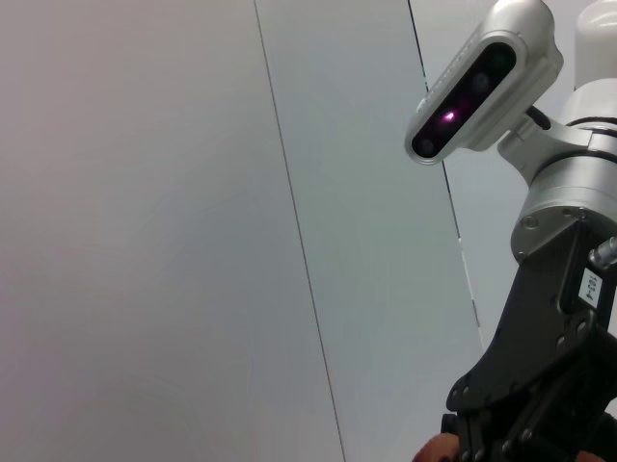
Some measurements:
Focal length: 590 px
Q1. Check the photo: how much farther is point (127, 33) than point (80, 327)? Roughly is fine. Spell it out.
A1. Eight centimetres.

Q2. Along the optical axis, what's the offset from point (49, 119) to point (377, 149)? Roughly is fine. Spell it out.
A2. Thirty-two centimetres.

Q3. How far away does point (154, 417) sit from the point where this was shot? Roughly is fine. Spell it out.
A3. Fifty-one centimetres.

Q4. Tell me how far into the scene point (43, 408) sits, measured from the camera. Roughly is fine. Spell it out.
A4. Forty-five centimetres.

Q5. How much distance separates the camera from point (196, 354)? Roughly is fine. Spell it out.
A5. Fifty-five centimetres.

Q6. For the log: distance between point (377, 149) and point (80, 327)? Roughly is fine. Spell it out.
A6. Forty-eight centimetres.

